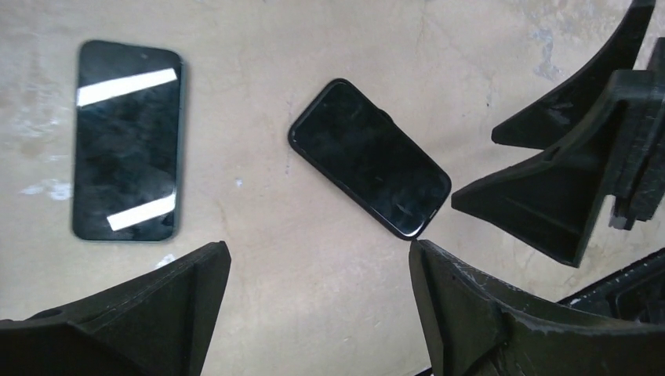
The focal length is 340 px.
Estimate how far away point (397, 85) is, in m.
0.31
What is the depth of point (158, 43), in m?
0.26
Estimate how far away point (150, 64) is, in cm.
24.9
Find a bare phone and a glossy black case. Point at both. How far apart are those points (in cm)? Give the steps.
Bare phone: pixel (130, 88), depth ≈ 24.7 cm
Glossy black case: pixel (441, 179), depth ≈ 31.5 cm
Offset in the image plane ≈ 25.9 cm
Depth offset = 31.5 - 24.7 = 6.8 cm
Distance = √(offset in the image plane² + depth offset²) = √(25.9² + 6.8²) = 26.8 cm
